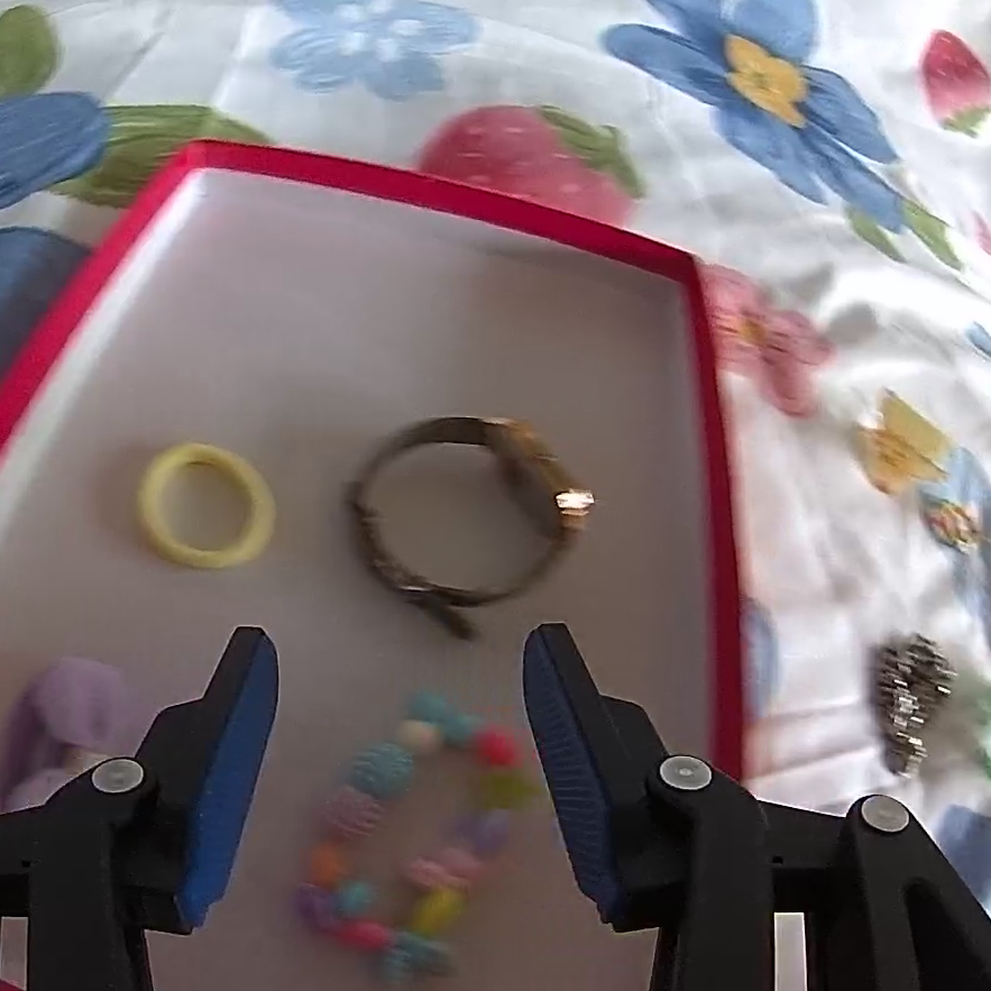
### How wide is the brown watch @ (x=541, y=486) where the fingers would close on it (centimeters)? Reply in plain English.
Around 6cm across.

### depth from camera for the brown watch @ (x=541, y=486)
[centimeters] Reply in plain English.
Around 19cm.

